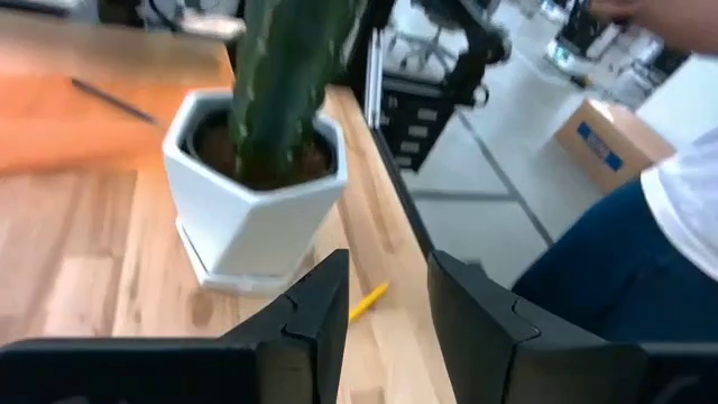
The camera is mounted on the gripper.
The picture puts the green cactus near 281,77 at a depth of 223 mm.
A straight line from the green cactus near 281,77 to the cardboard box near 611,141 would be 3187 mm long.
The picture puts pixel 61,219 at a depth of 329 mm.
Pixel 140,53 has a depth from the camera of 466 mm.
Depth comparison of pixel 494,250 and the cardboard box near 611,141: the farther is the cardboard box near 611,141.
